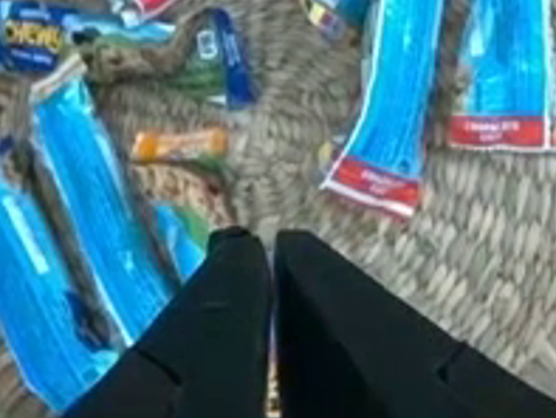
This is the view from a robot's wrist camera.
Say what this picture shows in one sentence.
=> Several packaged items, many in bright blue wrappers, lie scattered on a woven surface in front of a black gripper.
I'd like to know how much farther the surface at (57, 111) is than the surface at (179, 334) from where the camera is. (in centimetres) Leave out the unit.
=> 29.1
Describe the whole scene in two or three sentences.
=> A black two-fingered gripper reaches in from the bottom over a tan and grey woven surface. Long bright blue packages lie on the left and at the upper right, with red bands on the ends of the ones at the right. Near the top left is a dark blue wrapper with yellow lettering that reads "CHEWY", and a small orange item lies below it.
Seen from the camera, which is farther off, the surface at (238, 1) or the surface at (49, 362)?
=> surface at (238, 1)
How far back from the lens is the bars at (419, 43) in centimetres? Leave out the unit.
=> 32.9
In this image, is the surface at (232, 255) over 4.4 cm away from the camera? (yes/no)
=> yes
